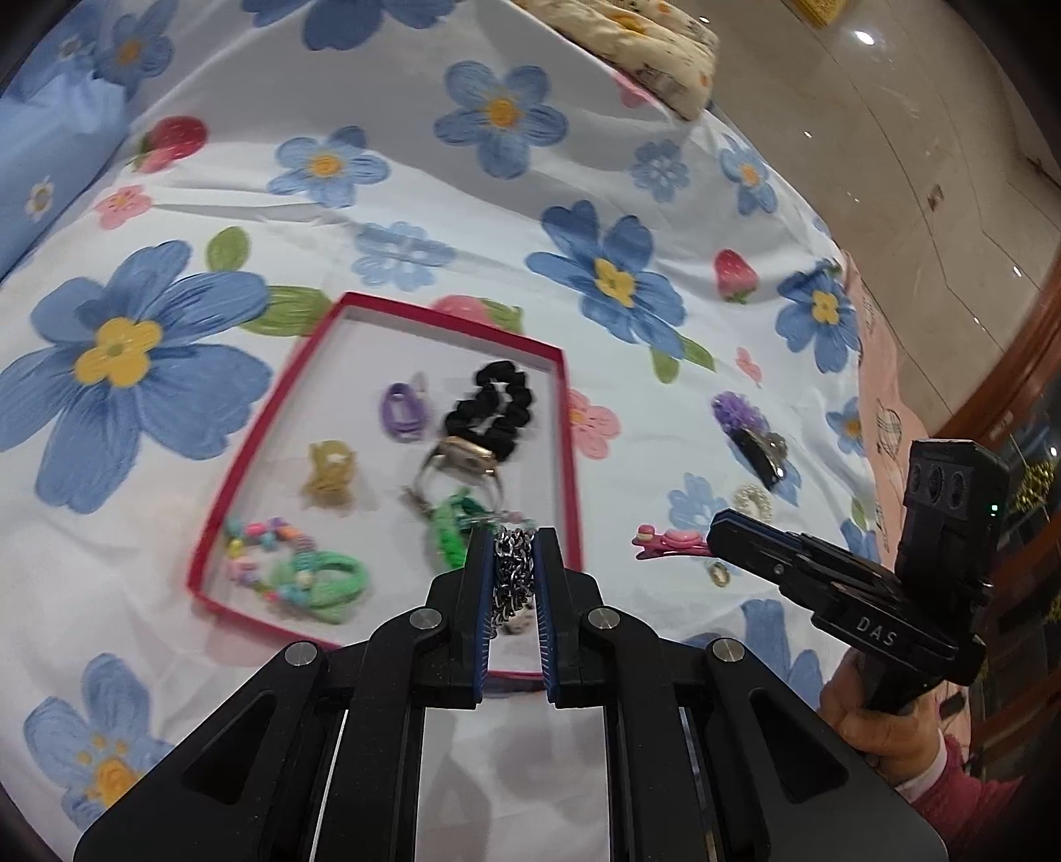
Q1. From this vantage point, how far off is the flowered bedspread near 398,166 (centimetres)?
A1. Around 41.9 centimetres.

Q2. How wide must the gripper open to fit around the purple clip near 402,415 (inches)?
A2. I'd put it at 1.5 inches.

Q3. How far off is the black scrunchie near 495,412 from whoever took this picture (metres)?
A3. The depth is 0.318 metres.

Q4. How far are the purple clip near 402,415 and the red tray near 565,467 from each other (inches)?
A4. I'd say 4.9 inches.

